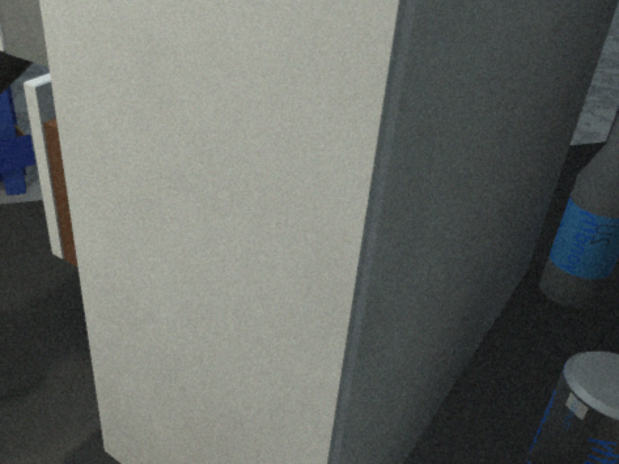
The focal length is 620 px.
Input: How far apart, point to point, are the spot at 439,352 and the can at 596,437?
Options: 239 mm | 110 mm | 162 mm
Output: 110 mm
Input: Which is the more faraway one, the spot at 111,460 or the bottle at 602,208?
Options: the bottle at 602,208 | the spot at 111,460
Output: the bottle at 602,208
Input: How far is the bottle at 602,208 away from the spot at 172,452?
Options: 481 mm | 322 mm | 719 mm
Output: 481 mm
Input: Is it the case that the spot at 397,130 is closer to the camera than the spot at 439,352?
Options: No | Yes
Output: Yes
Input: The spot at 350,63 vs the can at 596,437: is the first one farther from the camera?
Options: Yes | No
Output: No
Input: How far away does the spot at 172,452 sit from the point where this was shot?
Options: 266 mm | 159 mm | 741 mm | 444 mm
Output: 444 mm
